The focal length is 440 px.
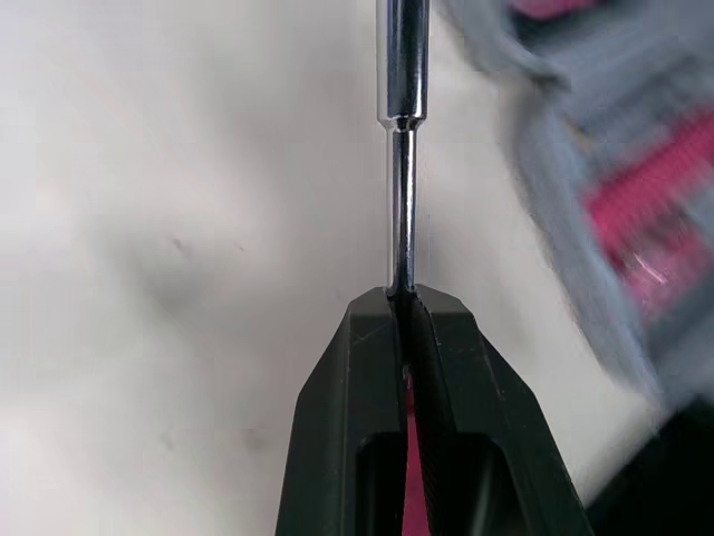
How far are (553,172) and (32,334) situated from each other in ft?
0.504

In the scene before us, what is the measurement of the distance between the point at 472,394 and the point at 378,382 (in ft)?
0.044

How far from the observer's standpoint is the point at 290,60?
4.88 inches

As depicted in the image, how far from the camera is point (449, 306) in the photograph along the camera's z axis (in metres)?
0.080

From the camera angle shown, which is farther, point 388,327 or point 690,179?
point 690,179

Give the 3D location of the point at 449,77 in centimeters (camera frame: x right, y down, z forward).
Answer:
(2.9, -6.2, 14.1)

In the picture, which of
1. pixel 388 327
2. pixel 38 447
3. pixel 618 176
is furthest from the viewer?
pixel 618 176

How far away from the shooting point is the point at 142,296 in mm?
109

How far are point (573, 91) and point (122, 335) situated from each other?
0.155 meters

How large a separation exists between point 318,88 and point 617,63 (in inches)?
4.27

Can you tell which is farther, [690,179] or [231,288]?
[690,179]

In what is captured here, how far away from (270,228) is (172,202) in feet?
0.085

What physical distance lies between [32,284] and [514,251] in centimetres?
14.1

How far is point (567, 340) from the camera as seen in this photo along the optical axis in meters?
0.165

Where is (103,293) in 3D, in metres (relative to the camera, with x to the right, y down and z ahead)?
(-0.062, 0.006, 0.106)

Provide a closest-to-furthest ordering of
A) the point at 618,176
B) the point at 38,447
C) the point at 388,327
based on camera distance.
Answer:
the point at 388,327
the point at 38,447
the point at 618,176

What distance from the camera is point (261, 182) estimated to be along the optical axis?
12.1 cm

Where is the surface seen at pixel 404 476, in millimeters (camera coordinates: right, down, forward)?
(6, 29, 62)

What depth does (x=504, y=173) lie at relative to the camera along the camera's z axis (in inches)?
5.95

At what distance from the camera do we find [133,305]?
0.108 metres

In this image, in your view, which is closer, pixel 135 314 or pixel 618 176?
pixel 135 314

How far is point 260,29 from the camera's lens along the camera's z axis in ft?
0.396

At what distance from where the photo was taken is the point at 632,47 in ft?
0.515
